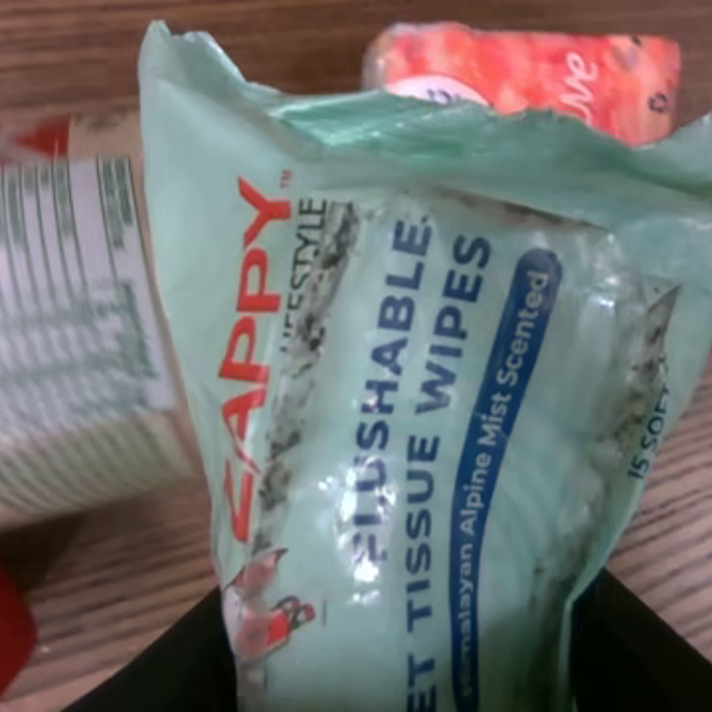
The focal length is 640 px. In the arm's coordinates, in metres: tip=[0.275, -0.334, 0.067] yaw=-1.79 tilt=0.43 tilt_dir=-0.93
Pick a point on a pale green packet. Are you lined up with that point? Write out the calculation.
Pale green packet: pixel (432, 260)
Spot straight below the gripper: (420, 584)
Gap right in the image ≈ -0.007 m
Gap up in the image ≈ 0.048 m
Image right, in the arm's axes = (cos(yaw), sin(yaw)) = (cos(-1.79), sin(-1.79)) = (-0.217, -0.976)
Image up, in the arm's axes = (-sin(yaw), cos(yaw)) = (0.976, -0.217)
Move = gap right × image right + gap up × image up = -0.007 × (-0.217, -0.976) + 0.048 × (0.976, -0.217) = (0.048, -0.004) m
New position = tip + move = (0.275, -0.334) + (0.048, -0.004) = (0.323, -0.338) m
Length of the move = √(0.048² + (-0.004)²) = 0.048 m
Lined up (within 0.02 m)? 0.048 ≥ 0.02, so no
